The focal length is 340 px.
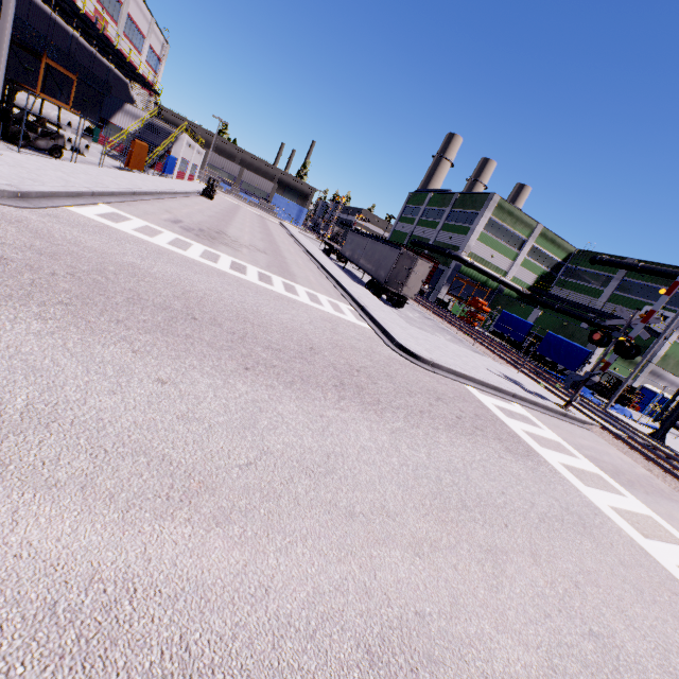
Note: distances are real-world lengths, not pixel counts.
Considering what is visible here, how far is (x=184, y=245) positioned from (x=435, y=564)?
12.2m

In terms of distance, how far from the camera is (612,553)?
5.79 meters

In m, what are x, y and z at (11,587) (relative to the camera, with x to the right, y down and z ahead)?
(-1.98, 1.49, 2.04)

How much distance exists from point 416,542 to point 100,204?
47.1 ft

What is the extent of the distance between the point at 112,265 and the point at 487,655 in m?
8.82

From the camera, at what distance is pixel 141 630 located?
7.00 ft

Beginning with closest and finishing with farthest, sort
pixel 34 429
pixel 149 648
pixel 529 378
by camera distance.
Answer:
pixel 149 648
pixel 34 429
pixel 529 378

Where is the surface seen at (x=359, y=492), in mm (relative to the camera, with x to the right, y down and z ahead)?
(246, 1921, 4254)

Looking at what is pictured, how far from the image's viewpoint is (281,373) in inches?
248

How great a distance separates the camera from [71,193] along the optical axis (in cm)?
1077

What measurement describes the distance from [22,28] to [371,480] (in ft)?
106

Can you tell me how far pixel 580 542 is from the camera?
5625mm

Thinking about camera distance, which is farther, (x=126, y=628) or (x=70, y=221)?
(x=70, y=221)

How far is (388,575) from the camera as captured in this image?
131 inches

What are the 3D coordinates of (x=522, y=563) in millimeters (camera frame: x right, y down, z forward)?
(2390, 2930, 4434)

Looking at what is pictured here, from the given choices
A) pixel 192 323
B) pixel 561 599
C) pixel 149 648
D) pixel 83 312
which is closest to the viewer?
pixel 149 648

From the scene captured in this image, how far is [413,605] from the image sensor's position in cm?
316

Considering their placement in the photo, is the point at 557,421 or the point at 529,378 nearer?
the point at 557,421

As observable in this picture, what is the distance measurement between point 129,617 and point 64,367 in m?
2.93

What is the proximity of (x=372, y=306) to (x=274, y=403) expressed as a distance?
12993 mm

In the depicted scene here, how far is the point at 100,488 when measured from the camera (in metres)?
2.83

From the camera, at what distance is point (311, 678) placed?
2.30m

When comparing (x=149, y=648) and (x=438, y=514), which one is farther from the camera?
(x=438, y=514)
